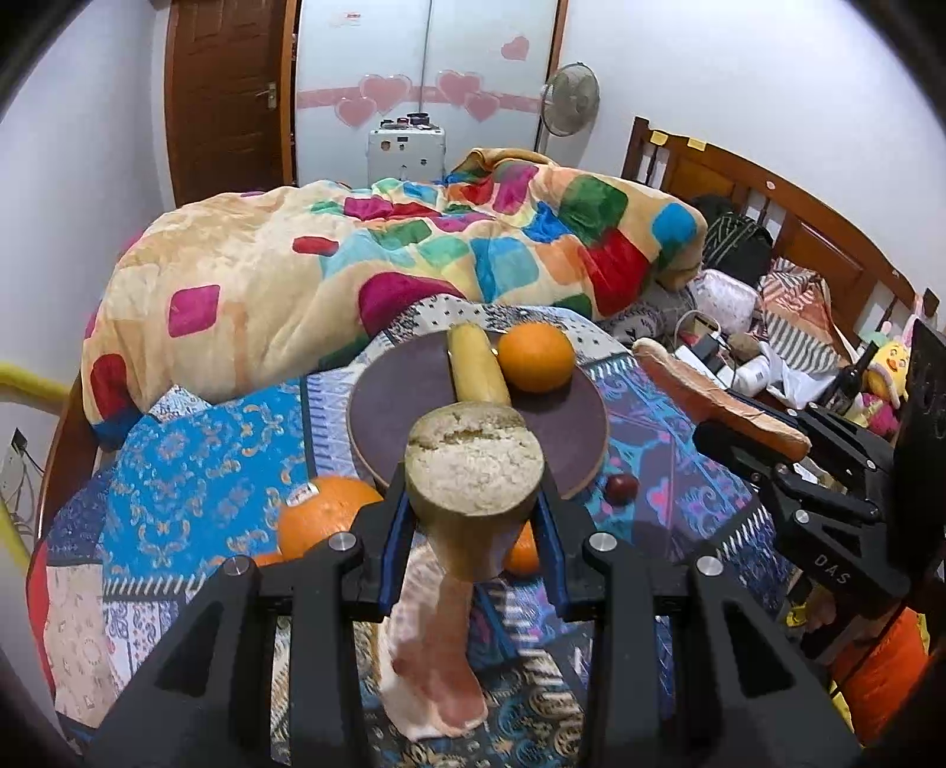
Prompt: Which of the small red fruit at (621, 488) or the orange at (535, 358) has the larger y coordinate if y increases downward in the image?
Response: the small red fruit

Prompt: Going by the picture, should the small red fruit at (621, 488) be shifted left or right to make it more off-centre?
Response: right

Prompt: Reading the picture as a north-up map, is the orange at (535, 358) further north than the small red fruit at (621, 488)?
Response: yes

